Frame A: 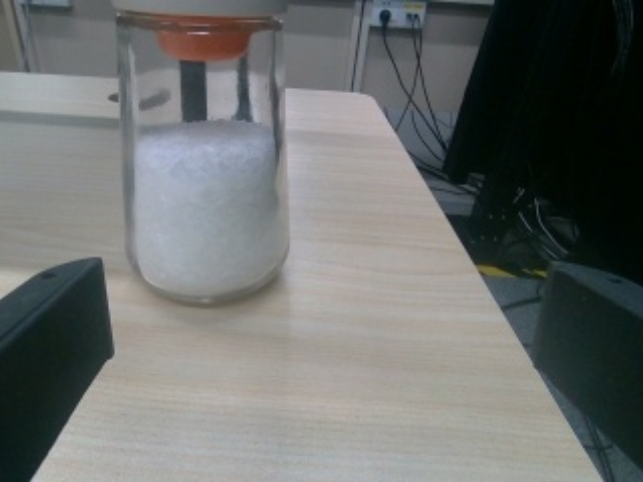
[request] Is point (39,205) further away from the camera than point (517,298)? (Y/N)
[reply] N
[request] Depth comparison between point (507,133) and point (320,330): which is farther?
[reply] point (507,133)
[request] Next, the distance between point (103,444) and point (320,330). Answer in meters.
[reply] 0.090 m
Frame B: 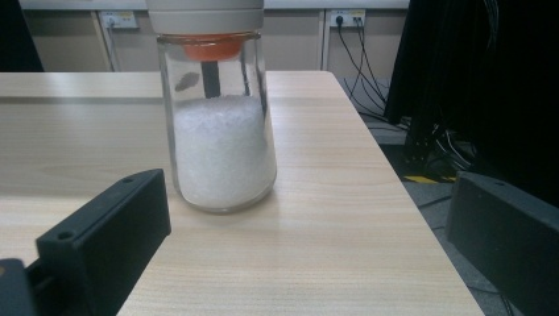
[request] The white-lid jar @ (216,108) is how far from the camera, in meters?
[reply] 0.158 m
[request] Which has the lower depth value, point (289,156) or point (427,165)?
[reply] point (289,156)
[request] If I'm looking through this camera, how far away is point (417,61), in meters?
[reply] 1.210 m
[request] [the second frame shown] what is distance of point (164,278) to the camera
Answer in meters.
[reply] 0.150 m
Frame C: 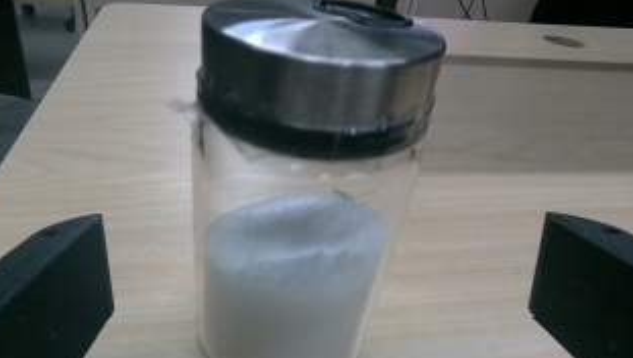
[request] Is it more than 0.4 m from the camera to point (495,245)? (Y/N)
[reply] N
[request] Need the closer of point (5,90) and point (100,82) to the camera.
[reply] point (100,82)
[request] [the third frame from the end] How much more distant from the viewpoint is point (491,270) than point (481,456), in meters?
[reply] 1.248 m
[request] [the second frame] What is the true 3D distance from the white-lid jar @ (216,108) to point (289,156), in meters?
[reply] 0.118 m
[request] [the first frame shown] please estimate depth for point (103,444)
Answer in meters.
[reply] 0.126 m
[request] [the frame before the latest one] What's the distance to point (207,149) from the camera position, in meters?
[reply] 0.164 m
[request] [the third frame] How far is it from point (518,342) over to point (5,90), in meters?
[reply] 1.422 m
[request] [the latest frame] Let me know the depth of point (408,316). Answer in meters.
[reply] 0.194 m
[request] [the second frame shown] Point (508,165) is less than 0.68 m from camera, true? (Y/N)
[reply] N
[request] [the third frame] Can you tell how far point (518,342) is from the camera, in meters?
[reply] 0.191 m
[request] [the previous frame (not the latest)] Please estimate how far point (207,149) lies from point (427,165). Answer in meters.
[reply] 1.464 m
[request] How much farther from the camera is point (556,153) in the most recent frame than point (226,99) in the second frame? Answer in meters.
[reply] 0.203 m
